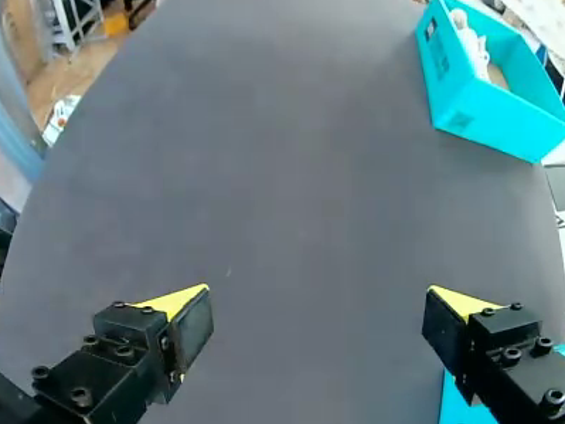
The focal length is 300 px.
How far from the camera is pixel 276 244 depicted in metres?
0.370

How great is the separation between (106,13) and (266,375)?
261.6cm

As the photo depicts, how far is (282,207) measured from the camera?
39.0 centimetres

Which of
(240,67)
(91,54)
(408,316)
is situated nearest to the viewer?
(408,316)

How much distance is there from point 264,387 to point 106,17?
8.247 feet

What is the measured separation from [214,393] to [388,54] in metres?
0.688

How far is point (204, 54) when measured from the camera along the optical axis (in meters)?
0.490

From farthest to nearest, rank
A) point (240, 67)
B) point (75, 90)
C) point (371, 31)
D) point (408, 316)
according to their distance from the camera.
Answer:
point (75, 90) → point (371, 31) → point (240, 67) → point (408, 316)

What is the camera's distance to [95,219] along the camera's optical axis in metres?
0.351

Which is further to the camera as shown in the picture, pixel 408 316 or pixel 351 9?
pixel 351 9

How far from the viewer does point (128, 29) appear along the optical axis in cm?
158.7

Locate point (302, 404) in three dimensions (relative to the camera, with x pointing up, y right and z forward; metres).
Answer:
(-0.226, 0.016, 0.296)

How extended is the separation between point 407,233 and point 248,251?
219mm

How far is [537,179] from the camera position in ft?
1.564

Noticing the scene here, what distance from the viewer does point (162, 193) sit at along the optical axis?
0.378 meters

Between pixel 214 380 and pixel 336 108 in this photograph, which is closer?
pixel 214 380

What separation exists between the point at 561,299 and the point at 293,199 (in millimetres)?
554

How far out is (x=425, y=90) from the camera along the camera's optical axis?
52.6cm

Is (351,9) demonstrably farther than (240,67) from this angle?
Yes

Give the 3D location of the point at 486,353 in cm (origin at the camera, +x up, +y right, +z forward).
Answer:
(-3.9, 5.1, 5.8)

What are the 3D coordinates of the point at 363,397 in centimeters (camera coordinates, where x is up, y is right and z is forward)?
(-22.9, 8.9, 30.3)

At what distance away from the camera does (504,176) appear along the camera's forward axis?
46.3 cm

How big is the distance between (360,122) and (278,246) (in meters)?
0.249
